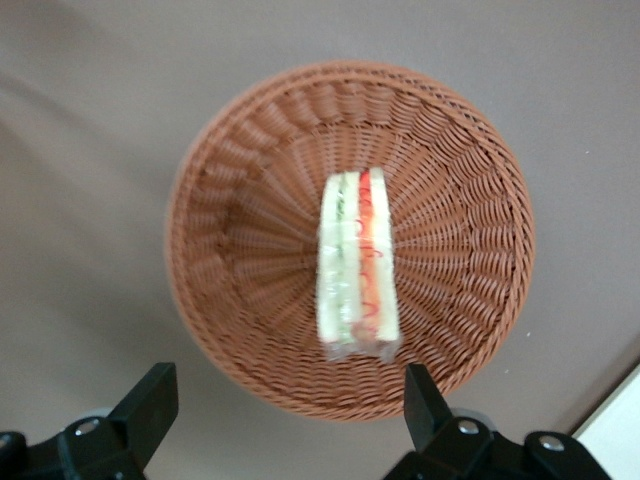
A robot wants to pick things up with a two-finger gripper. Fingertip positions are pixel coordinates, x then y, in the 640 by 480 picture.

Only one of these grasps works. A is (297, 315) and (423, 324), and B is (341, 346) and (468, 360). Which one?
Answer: A

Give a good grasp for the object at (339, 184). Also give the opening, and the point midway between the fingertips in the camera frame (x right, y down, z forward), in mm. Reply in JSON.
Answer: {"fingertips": [[306, 297], [408, 287]], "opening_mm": 70, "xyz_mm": [23, 33, 267]}

